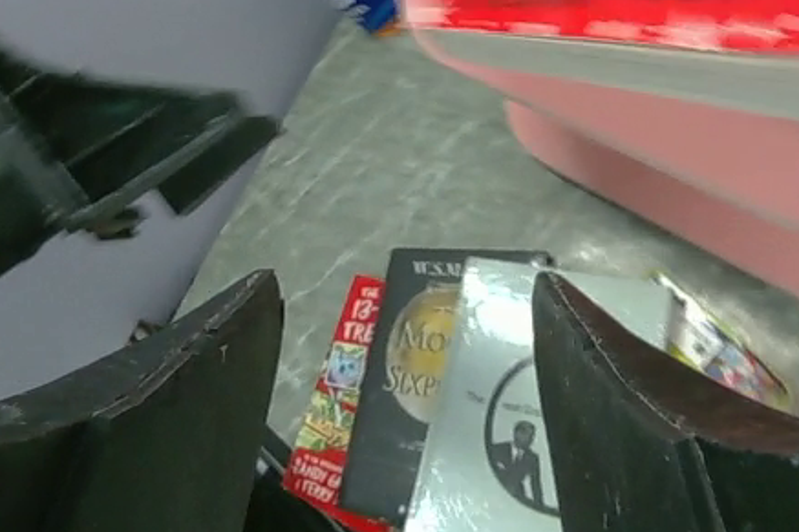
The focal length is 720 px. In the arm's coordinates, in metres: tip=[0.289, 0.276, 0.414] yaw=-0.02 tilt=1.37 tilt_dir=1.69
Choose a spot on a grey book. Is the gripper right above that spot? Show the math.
Grey book: at (481, 525)
Spot straight below the gripper: (769, 463)
Gap right in the image ~ -0.172 m
Gap up in the image ~ -0.035 m
Image right, in the arm's axes = (cos(yaw), sin(yaw)) = (cos(-0.02), sin(-0.02)) = (1.000, -0.020)
Image up, in the arm's axes = (-sin(yaw), cos(yaw)) = (0.020, 1.000)
Move = gap right * image right + gap up * image up = -0.172 * (1.000, -0.020) + (-0.035) * (0.020, 1.000) = (-0.173, -0.032) m
Target = tip + move = (0.289, 0.276) + (-0.173, -0.032) = (0.116, 0.244) m
Length of the move = sqrt((-0.173)**2 + (-0.032)**2) = 0.176 m
Lined up (within 0.02 m)? 0.176 >= 0.02, so no
